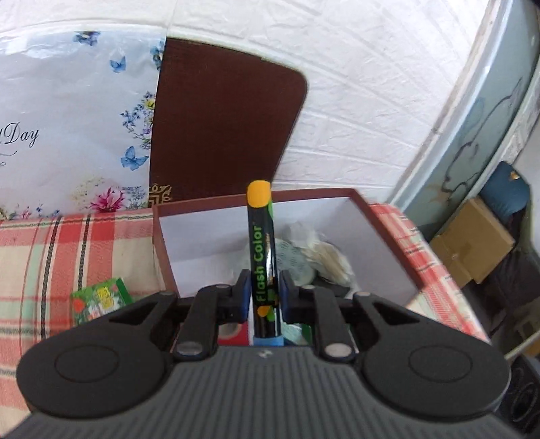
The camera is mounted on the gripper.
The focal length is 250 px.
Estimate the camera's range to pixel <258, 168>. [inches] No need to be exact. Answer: 15 inches
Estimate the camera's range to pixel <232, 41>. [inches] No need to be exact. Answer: 10 inches
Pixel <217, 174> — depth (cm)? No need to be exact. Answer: 37 centimeters
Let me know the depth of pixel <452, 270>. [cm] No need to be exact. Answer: 99 centimeters
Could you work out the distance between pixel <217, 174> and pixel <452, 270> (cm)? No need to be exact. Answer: 125 centimeters
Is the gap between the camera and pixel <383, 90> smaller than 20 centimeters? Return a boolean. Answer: false
